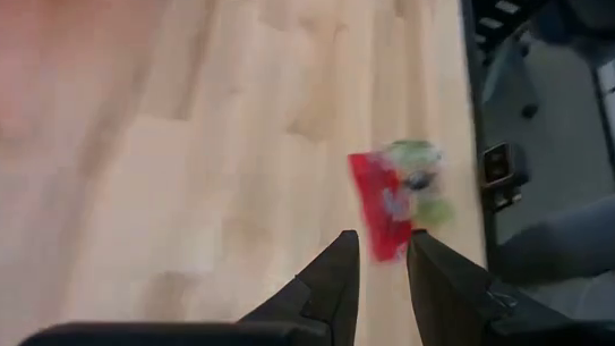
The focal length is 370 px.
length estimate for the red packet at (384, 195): 0.109 m
